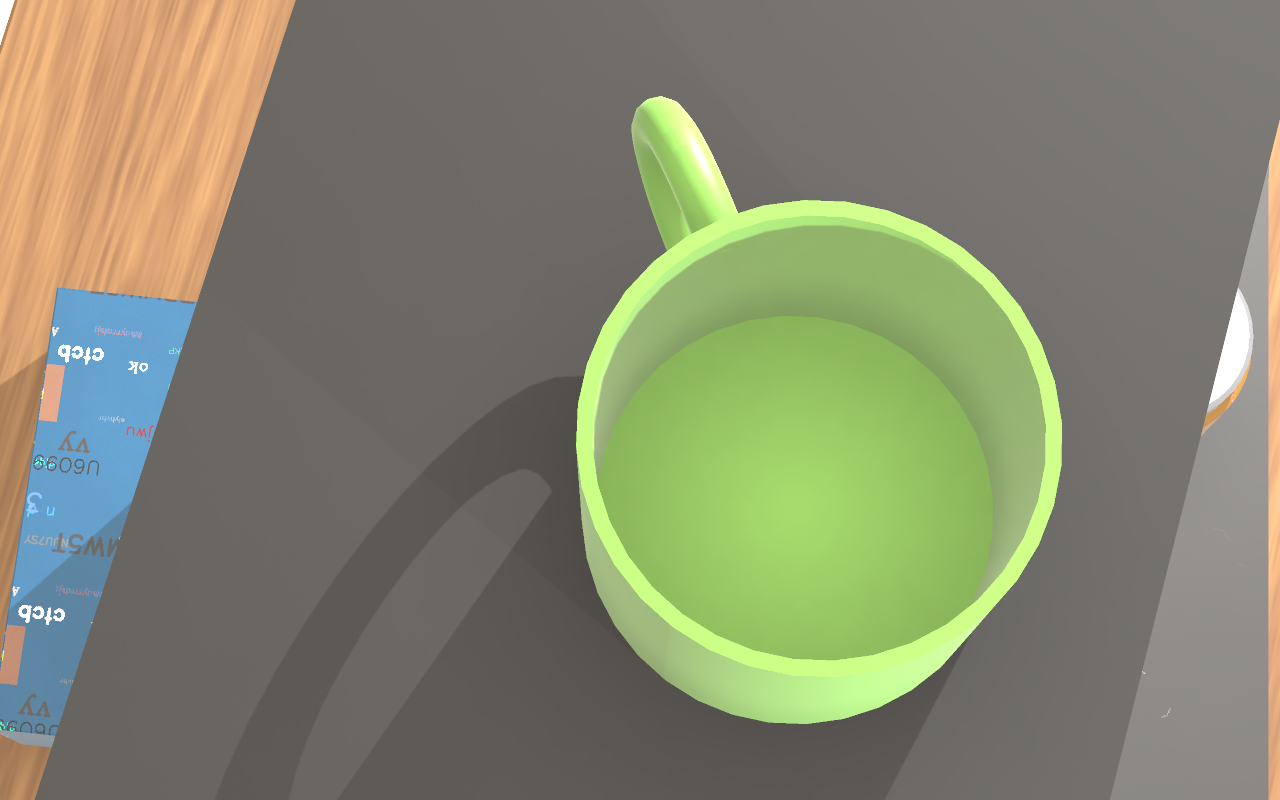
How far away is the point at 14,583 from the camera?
4.026 ft

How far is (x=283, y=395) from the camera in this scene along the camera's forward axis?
63.4cm

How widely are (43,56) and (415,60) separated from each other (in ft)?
2.416

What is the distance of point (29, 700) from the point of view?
1.217 metres

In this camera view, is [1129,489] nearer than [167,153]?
Yes

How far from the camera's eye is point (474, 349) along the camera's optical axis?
636mm

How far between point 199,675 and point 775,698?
127 millimetres

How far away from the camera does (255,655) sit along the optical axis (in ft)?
2.040

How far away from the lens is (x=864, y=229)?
22.11 inches

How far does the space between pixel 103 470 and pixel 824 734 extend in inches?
26.51

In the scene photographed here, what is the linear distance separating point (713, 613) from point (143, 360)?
669 mm

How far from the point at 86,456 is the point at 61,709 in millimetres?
106

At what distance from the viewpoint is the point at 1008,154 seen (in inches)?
25.44

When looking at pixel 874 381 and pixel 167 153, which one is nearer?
pixel 874 381

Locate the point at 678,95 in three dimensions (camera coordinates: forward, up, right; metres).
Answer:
(0.648, 0.067, 0.008)

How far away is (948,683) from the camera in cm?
62.2

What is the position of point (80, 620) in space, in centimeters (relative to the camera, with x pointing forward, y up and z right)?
(122.4, -9.1, -23.2)

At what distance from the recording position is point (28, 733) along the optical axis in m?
1.217

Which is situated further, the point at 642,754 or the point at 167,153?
the point at 167,153

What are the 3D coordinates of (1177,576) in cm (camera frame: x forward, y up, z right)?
(129.9, -7.8, 23.7)
